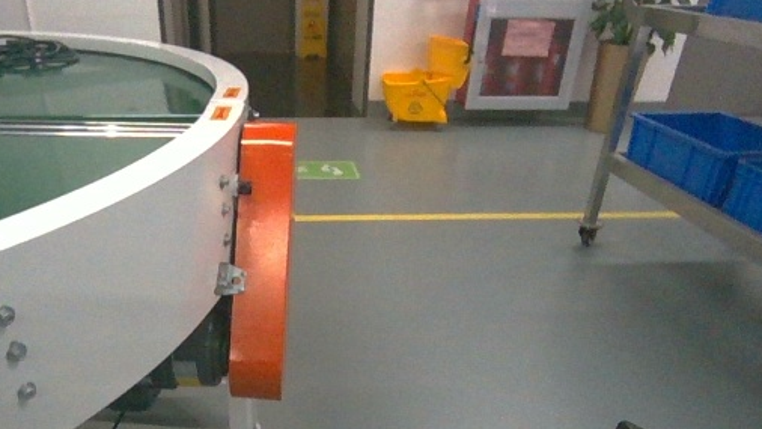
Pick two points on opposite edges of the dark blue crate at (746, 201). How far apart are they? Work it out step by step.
Actual size ≈ 18.1 cm
Opposite edges: (746, 160), (746, 225)
Size in the image = 225 − 160 = 65 px
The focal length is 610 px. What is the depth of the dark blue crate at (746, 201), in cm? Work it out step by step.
Depth = focal length × actual size / size in the image = 610 × 18.1 / 65 = 169.9 cm
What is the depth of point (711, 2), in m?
1.97
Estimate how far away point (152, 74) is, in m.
1.42
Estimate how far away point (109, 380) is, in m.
0.70
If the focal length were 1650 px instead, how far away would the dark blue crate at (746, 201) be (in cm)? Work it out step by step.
Depth = focal length × actual size / size in the image = 1650 × 18.1 / 65 = 459.5 cm
